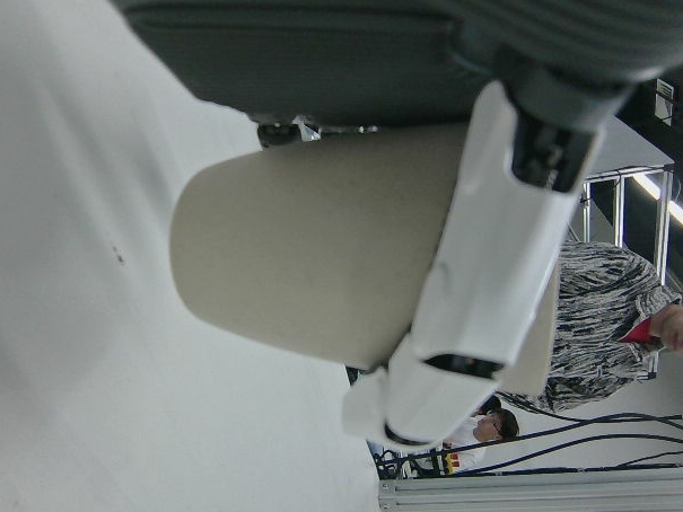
Check which of the beige cup at x=316, y=261 and the spot at pixel x=150, y=492 is farther from the camera.
a. the beige cup at x=316, y=261
b. the spot at pixel x=150, y=492
b
Tell me how much more distant the spot at pixel x=294, y=461 is than the spot at pixel x=357, y=406.
a. 0.623 m
b. 0.319 m
b
Distance, the beige cup at x=316, y=261 to the spot at pixel x=357, y=406?
a. 0.067 m
b. 0.037 m
b
Depth reading at the spot at pixel x=532, y=240?
a. 0.125 m
b. 0.087 m
b
Determine whether the spot at pixel x=497, y=53 is located at a distance greater than 0.04 m from the camera.
a. No
b. Yes
b
which one closer to camera, the spot at pixel x=378, y=266 or the spot at pixel x=207, y=129?
a. the spot at pixel x=207, y=129
b. the spot at pixel x=378, y=266
b
